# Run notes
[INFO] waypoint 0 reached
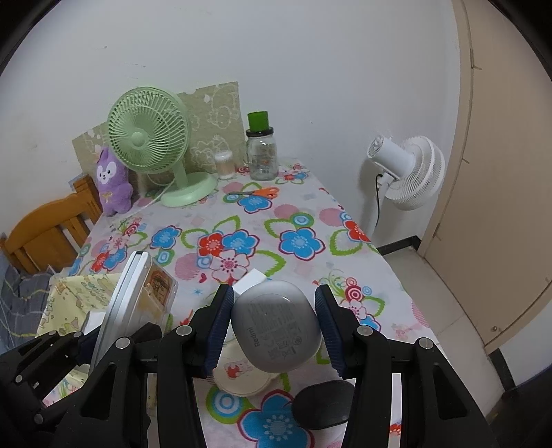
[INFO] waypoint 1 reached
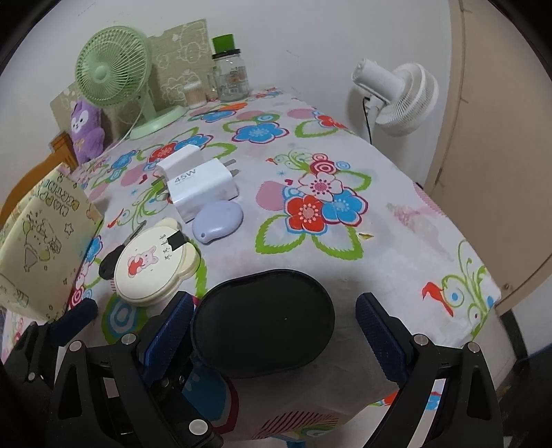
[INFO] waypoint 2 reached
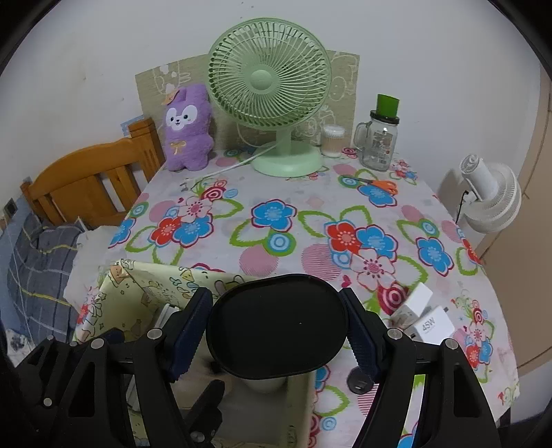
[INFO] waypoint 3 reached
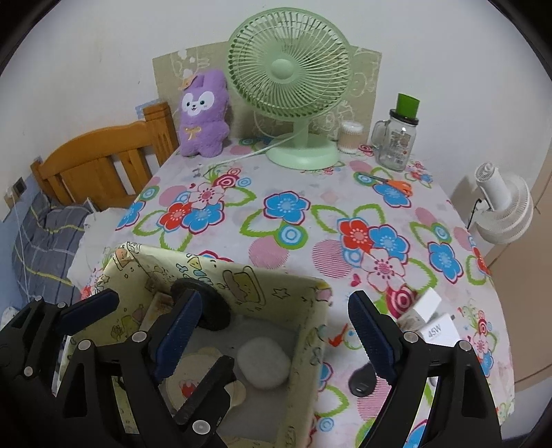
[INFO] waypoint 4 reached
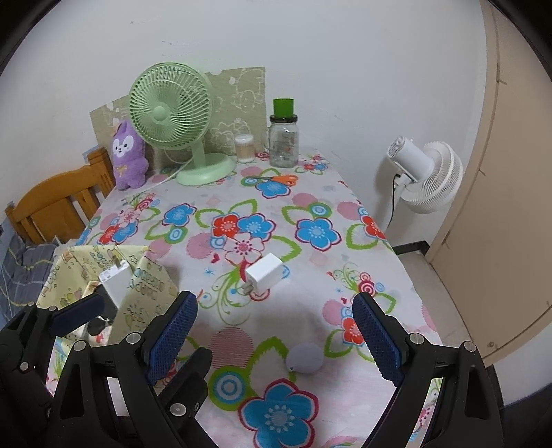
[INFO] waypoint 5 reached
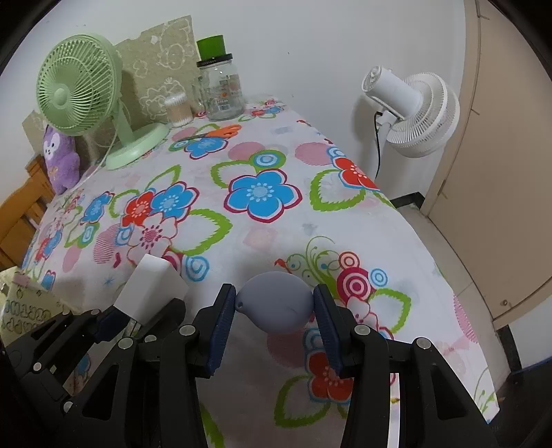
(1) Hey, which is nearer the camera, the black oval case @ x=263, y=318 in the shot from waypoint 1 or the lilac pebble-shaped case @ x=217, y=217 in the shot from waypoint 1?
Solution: black oval case
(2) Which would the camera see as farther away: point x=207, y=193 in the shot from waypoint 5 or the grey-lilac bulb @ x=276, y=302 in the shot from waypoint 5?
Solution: point x=207, y=193 in the shot from waypoint 5
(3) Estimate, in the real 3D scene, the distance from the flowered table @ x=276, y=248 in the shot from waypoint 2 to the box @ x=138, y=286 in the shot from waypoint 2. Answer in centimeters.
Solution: 19.3
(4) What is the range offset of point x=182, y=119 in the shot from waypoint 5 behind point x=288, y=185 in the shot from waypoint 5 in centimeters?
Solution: 17.5
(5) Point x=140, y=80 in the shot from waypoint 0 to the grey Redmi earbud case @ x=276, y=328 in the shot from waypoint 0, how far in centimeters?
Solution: 70.7
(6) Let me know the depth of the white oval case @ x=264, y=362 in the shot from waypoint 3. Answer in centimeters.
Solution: 16.9
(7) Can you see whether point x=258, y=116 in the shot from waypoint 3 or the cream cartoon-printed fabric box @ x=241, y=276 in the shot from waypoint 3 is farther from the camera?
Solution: point x=258, y=116 in the shot from waypoint 3
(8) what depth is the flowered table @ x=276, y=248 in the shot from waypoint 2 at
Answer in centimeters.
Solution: 30.7
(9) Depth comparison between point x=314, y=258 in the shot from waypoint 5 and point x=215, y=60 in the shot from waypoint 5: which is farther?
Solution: point x=215, y=60 in the shot from waypoint 5
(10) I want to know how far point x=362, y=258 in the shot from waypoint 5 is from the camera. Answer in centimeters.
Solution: 16.4
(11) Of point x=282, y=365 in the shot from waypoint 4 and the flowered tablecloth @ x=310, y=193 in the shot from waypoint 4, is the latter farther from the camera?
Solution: Yes.
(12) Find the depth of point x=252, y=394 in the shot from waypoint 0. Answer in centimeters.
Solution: 19.1
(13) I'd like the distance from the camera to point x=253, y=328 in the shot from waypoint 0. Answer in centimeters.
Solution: 10.1
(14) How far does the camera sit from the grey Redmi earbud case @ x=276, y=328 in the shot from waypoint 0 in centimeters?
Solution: 10.0
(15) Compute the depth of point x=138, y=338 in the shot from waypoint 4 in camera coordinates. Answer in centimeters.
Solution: 6.7
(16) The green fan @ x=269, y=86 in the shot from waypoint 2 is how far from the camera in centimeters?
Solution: 27.0
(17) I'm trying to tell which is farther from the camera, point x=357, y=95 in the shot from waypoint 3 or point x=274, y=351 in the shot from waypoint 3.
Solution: point x=357, y=95 in the shot from waypoint 3
